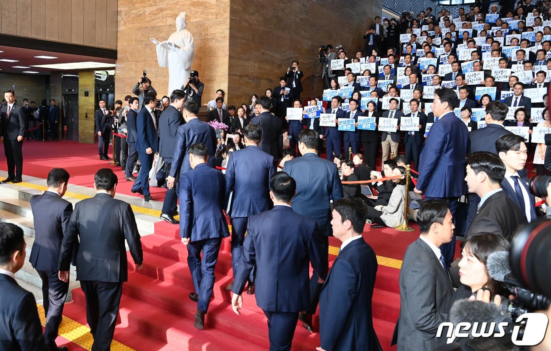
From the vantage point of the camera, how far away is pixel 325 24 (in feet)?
54.5

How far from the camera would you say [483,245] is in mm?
2033

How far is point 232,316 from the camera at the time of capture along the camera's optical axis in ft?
14.7

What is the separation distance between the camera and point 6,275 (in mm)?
2264

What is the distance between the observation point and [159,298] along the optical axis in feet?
16.4

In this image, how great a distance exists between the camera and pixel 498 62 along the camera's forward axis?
35.1ft

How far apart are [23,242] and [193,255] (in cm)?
212

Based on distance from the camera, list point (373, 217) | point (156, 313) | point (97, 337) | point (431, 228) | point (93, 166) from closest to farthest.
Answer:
point (431, 228)
point (97, 337)
point (156, 313)
point (373, 217)
point (93, 166)

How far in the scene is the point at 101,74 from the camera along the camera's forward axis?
18.5 m

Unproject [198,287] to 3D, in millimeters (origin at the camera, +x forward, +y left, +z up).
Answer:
(4473, 769, -1127)

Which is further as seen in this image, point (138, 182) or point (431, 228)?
point (138, 182)

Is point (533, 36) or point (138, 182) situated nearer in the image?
point (138, 182)

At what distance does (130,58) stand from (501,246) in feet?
49.0

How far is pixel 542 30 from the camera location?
13172 millimetres

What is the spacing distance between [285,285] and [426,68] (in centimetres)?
1037

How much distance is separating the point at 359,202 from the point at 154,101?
5.16m

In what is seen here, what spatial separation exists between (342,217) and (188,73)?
986 cm

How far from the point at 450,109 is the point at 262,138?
3.03m

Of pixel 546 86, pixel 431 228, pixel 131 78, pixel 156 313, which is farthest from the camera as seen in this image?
pixel 131 78

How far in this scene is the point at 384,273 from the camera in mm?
4660

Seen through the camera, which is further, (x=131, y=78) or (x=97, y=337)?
(x=131, y=78)

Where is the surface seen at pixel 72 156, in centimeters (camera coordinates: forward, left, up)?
(1338, 611, 56)

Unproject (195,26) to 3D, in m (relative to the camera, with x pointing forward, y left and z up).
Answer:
(13.32, 2.40, 4.46)
